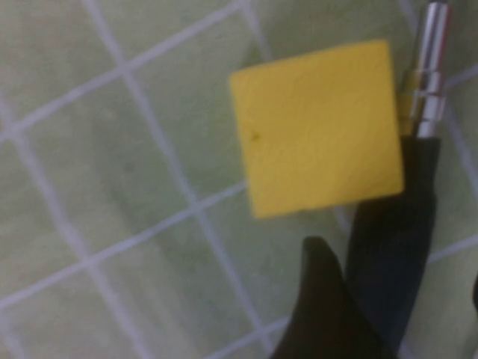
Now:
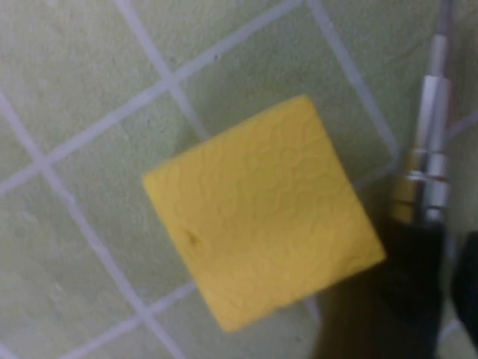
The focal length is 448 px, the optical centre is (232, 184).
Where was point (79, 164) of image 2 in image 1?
[155, 71]
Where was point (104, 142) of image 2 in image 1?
[179, 54]
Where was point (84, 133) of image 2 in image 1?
[162, 44]
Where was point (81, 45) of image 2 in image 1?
out of view
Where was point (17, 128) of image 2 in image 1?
[106, 34]
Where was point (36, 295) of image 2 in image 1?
[107, 183]
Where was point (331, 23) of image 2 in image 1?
out of view
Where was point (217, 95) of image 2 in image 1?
[281, 19]
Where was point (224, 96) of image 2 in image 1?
[287, 21]
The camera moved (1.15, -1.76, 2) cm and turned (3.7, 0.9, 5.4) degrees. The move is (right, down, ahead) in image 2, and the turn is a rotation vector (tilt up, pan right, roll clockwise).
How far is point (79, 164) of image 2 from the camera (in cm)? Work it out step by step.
Same point in image 1: (155, 71)
Lens distortion: small
With the camera's turn undone = (155, 71) rotated by (-3.7, -0.9, -5.4) degrees = (140, 109)
Disparity in x = 140 − 79 = 61 px
Pixels from centre = 140 − 232 = -92 px
Depth = (focal length × move right − pixels from centre × move ahead) ÷ disparity = (448 × 1.15 − (-92) × 2) ÷ 61 = (515.2 − (-184)) ÷ 61 = 699.2 ÷ 61 = 11.5 cm
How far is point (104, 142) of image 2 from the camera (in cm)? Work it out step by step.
Same point in image 1: (179, 54)
Lens distortion: small
With the camera's turn undone = (179, 54) rotated by (-3.7, -0.9, -5.4) degrees = (162, 90)
Disparity in x = 162 − 104 = 58 px
Pixels from centre = 162 − 232 = -70 px
Depth = (focal length × move right − pixels from centre × move ahead) ÷ disparity = (448 × 1.15 − (-70) × 2) ÷ 58 = (515.2 − (-140)) ÷ 58 = 655.2 ÷ 58 = 11.3 cm
